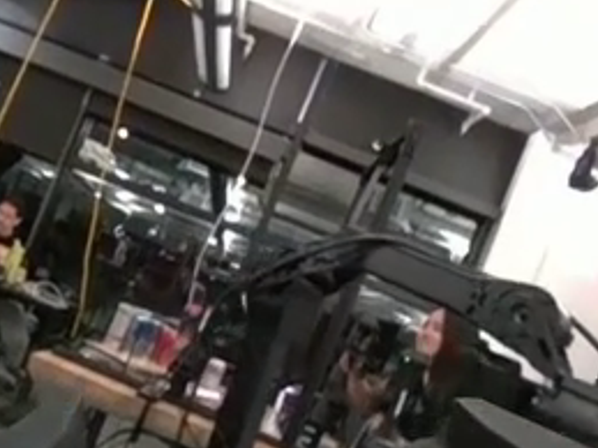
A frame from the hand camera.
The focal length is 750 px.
1. Compute the depth of the surface at (132, 72) in camera coordinates.
4.75m
2. I want to know how far the surface at (342, 239) is from the camera.
0.78m
3. Please tell me whether the surface at (310, 248) or the surface at (352, 12) is farther from the camera.
the surface at (352, 12)
4. Which one's further back, the surface at (495, 294) or the surface at (596, 172)?
the surface at (596, 172)
5. Let me know the depth of the surface at (324, 176).
4.85m
6. How far do you reckon the surface at (352, 12) is from the surface at (132, 72)?
1.39m
